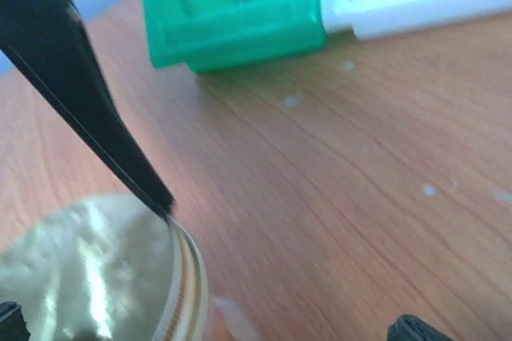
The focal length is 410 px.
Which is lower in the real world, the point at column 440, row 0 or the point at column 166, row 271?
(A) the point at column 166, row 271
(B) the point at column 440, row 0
B

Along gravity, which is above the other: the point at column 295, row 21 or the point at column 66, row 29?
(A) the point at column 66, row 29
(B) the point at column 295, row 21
A

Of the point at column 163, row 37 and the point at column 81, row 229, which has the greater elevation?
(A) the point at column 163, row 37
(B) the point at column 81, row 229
B

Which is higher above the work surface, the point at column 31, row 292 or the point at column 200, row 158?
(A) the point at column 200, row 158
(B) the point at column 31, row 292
B

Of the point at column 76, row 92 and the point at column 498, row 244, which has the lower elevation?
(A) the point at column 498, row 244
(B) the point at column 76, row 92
A

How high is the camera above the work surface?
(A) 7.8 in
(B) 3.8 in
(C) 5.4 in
C

